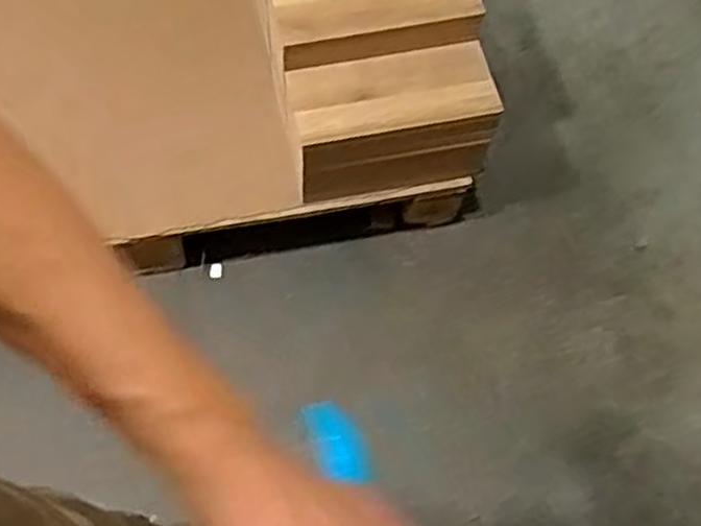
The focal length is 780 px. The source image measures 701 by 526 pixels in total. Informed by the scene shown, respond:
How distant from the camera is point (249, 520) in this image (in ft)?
1.097

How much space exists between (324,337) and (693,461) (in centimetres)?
65.7

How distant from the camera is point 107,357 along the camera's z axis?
0.333 meters

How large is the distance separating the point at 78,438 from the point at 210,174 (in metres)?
0.483

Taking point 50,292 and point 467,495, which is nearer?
point 50,292

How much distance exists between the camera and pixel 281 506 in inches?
13.52

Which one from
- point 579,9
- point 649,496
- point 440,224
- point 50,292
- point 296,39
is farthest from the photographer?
point 579,9

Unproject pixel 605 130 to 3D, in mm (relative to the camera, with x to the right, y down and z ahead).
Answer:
(515, -267, 1610)

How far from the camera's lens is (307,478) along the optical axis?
0.361 m

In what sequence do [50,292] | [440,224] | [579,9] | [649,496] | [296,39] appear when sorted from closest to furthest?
[50,292]
[296,39]
[649,496]
[440,224]
[579,9]

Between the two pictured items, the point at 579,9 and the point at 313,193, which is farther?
the point at 579,9

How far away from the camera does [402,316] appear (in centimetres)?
141.7

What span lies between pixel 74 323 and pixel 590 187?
1367 millimetres

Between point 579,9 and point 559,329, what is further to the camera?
point 579,9

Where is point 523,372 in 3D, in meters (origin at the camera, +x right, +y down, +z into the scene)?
(0.296, 0.188, 1.363)

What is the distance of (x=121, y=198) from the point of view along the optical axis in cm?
135.4

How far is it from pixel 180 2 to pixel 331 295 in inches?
26.99

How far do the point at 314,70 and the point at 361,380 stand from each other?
52.6cm

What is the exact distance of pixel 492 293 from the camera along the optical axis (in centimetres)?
145.0

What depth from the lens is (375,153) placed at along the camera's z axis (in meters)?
1.222

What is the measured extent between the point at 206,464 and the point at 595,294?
1.240 metres

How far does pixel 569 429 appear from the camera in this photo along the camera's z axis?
1.353 metres

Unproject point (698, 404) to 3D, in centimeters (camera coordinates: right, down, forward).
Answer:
(61.0, 24.8, 140.6)
